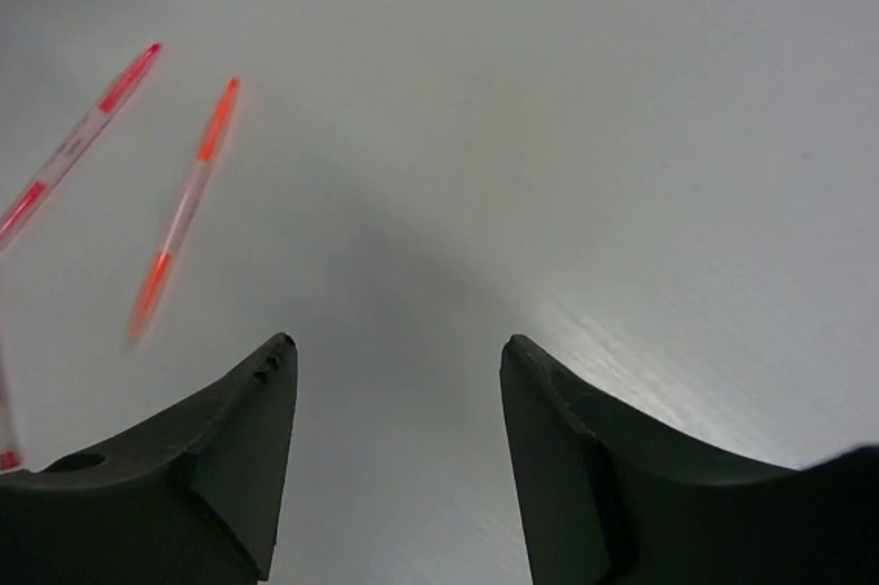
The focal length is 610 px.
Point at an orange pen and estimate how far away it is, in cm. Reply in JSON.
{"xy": [183, 211], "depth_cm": 29.6}
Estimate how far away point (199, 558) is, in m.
0.075
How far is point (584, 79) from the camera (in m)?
0.277
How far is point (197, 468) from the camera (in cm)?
7.4
